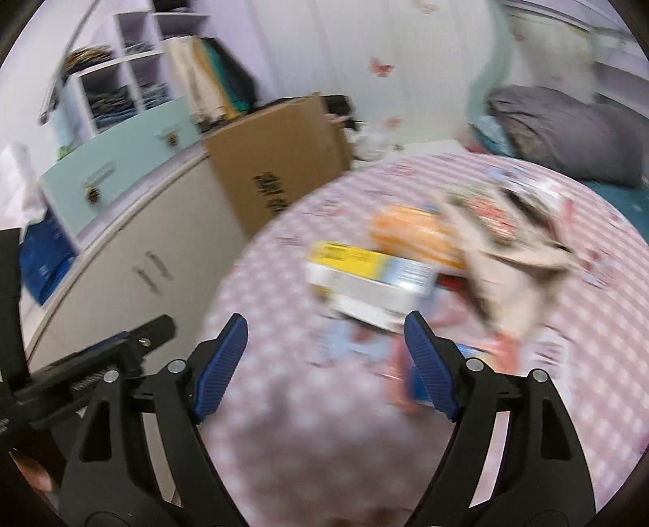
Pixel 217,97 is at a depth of 0.91 m.
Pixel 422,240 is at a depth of 0.17 m.
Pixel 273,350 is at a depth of 0.19 m.
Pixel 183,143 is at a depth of 0.88 m.
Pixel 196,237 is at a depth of 0.86 m.
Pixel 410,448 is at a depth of 0.11 m.
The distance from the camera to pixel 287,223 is 0.35 m.
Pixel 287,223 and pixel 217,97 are 0.97 m apart.
